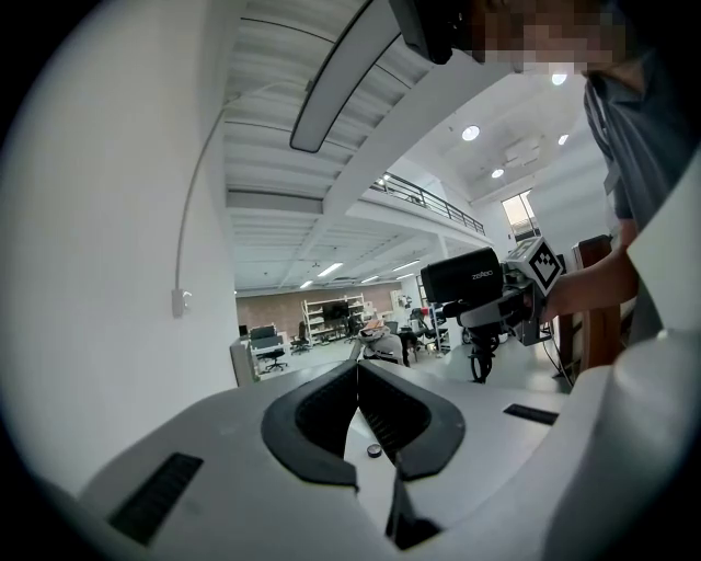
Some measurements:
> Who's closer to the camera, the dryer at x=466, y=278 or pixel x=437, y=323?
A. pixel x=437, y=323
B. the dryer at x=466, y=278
B. the dryer at x=466, y=278
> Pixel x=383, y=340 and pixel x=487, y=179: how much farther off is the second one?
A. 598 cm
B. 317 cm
B. 317 cm
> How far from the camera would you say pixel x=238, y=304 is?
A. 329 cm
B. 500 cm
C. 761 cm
B. 500 cm
